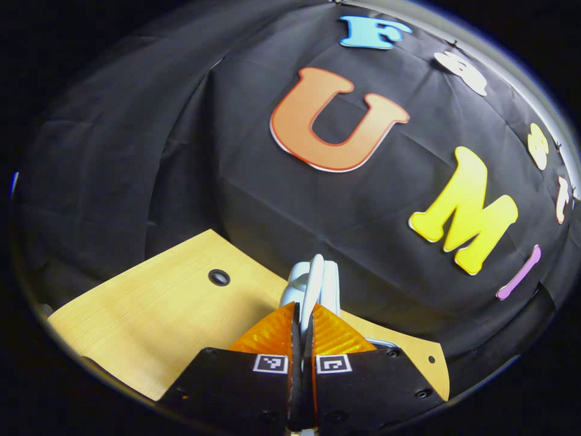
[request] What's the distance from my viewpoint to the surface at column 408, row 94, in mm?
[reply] 323mm
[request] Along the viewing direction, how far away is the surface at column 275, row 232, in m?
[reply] 0.481m
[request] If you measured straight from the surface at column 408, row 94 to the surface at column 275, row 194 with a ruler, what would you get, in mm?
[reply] 467mm
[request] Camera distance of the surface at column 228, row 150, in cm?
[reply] 45.4cm
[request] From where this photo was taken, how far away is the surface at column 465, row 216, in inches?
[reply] 13.2in
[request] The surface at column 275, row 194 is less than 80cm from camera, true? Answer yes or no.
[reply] yes
